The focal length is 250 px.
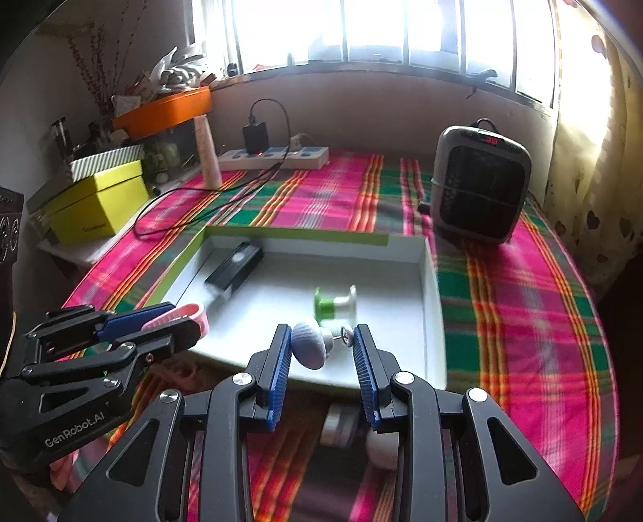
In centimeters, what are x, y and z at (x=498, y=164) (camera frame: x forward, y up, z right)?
(19.2, 11.1, 18.7)

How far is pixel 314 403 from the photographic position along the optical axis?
136 millimetres

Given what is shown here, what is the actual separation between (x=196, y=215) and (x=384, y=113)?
1.474 feet

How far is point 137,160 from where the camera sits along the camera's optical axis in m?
0.389

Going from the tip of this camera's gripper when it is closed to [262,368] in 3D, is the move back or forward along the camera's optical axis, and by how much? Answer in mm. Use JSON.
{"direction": "back", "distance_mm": 45}

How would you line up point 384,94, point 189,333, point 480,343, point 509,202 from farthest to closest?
point 384,94 → point 509,202 → point 480,343 → point 189,333

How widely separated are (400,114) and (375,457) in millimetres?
594

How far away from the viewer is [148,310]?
0.127 m

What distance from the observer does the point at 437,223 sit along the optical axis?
275 mm

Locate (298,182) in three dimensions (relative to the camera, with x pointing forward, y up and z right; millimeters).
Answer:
(397, 146, -36)

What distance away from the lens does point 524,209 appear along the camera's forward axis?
0.331 meters

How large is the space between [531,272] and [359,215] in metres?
0.239

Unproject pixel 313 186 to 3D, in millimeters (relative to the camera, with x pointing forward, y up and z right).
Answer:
(386, 135, -10)

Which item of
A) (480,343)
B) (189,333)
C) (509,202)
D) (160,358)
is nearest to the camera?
(160,358)

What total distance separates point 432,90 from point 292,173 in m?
0.372

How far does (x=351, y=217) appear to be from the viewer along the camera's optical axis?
309 mm

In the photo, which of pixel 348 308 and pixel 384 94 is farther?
pixel 384 94

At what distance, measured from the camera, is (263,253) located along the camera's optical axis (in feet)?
0.819

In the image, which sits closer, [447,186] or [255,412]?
[255,412]

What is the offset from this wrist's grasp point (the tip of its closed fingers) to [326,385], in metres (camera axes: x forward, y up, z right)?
(0.002, -0.030, 0.003)

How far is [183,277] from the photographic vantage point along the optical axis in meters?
0.229

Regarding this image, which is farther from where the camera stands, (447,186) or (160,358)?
(447,186)

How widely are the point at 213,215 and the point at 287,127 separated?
1.133ft

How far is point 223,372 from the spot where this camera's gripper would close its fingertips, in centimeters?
8.0

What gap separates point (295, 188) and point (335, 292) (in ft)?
0.733

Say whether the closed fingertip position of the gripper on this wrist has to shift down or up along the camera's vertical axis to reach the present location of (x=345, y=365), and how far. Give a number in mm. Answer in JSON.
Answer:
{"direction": "down", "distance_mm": 34}

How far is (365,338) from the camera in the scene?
0.104 m
